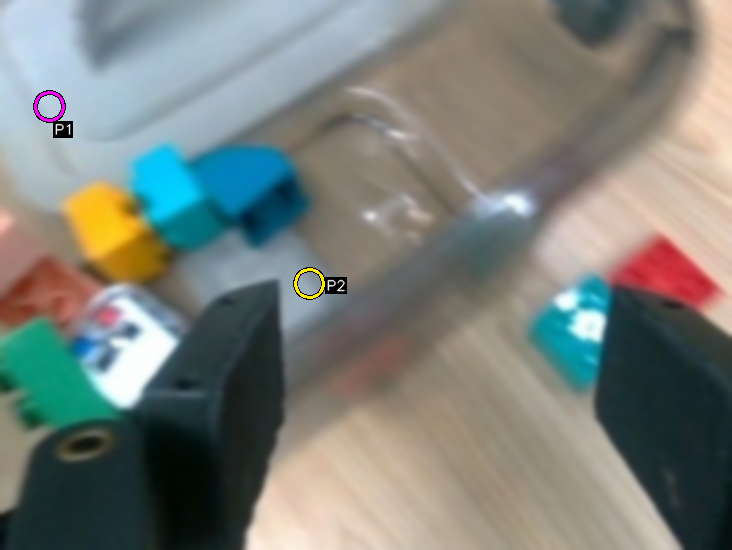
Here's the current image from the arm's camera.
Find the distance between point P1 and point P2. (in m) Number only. 0.162
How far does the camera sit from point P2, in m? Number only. 0.261
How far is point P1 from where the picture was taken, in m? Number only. 0.307
